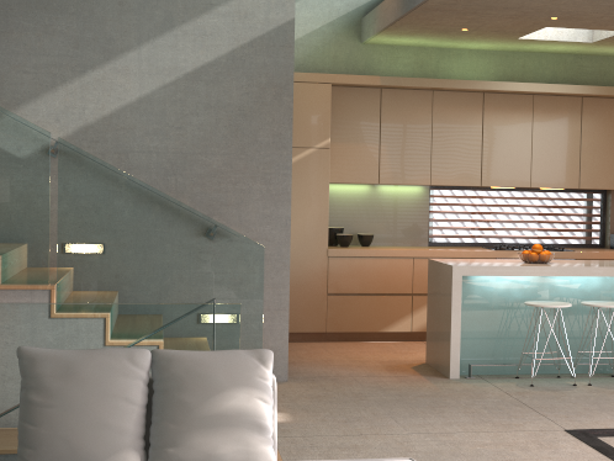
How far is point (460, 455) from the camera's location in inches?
241

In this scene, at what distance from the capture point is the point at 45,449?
4023mm

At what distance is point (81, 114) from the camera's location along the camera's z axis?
26.6 feet

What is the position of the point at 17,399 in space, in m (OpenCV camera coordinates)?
(-1.22, 0.72, 4.74)

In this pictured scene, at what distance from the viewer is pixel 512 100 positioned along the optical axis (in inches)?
427

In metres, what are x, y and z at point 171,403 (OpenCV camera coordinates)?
(-0.50, 0.65, 4.13)

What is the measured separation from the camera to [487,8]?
8.59m

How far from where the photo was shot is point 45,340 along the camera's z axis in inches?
187

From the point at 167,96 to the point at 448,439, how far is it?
3.37 m

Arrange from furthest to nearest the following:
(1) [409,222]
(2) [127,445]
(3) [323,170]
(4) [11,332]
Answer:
1. (1) [409,222]
2. (3) [323,170]
3. (4) [11,332]
4. (2) [127,445]

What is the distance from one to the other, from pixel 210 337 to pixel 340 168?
597 cm

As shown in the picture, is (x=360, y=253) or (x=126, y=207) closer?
(x=126, y=207)

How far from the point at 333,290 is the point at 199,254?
3687mm

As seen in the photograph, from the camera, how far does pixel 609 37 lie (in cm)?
999

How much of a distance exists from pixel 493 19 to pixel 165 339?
536 centimetres

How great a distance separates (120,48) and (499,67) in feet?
15.1

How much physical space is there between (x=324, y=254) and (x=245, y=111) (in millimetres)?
2548

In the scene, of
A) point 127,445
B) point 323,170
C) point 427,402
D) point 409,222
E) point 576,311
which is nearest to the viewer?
point 127,445

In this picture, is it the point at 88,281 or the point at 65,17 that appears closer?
the point at 88,281

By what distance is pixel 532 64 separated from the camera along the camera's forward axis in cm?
1127

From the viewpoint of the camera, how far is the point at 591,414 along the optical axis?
7241 millimetres

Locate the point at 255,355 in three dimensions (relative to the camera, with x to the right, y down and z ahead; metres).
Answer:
(-0.20, 0.48, 4.25)
